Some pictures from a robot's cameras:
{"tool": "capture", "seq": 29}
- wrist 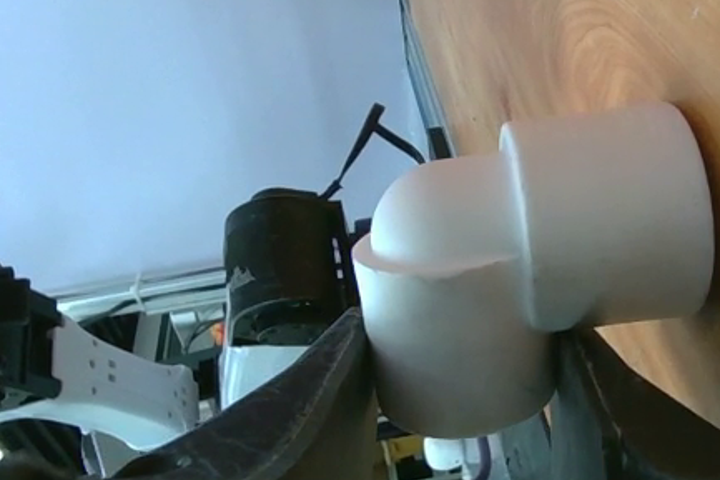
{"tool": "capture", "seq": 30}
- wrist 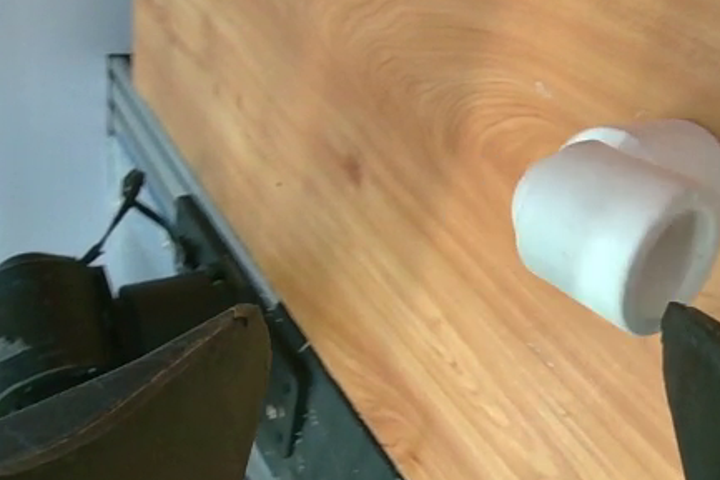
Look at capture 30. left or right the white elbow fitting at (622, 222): right
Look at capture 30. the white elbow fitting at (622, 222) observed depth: 6 inches
